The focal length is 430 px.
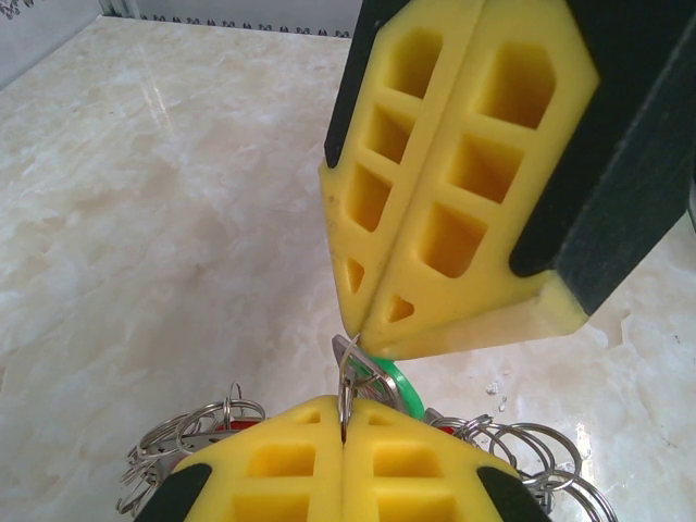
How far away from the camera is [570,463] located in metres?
0.228

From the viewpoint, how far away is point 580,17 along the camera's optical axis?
0.170 feet

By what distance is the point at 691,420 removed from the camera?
240mm

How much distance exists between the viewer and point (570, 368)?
0.261 meters

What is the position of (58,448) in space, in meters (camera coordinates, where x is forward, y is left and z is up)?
(0.242, 0.161, -0.105)

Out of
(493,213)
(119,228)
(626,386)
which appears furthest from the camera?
(119,228)

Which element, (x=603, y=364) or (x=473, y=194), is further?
(x=603, y=364)

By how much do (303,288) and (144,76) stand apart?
36.7 centimetres

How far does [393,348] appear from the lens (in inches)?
3.10

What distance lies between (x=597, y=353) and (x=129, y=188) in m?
0.385

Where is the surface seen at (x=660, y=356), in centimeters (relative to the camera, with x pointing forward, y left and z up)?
(26.4, -20.0, -5.7)

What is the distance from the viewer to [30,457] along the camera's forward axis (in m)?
0.239

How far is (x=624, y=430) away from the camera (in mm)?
238

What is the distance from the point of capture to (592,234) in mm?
56

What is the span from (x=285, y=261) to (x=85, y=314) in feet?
0.473

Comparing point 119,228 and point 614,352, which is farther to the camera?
point 119,228
